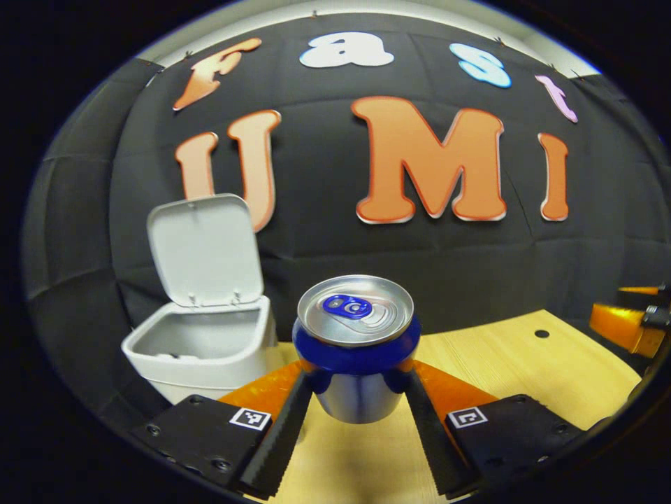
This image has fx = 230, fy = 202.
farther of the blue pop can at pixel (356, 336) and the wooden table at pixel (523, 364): the wooden table
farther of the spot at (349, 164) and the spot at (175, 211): the spot at (349, 164)
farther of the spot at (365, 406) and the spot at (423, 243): the spot at (423, 243)
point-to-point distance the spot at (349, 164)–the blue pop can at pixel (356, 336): 41.3 centimeters
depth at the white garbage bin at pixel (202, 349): 40.1 centimeters
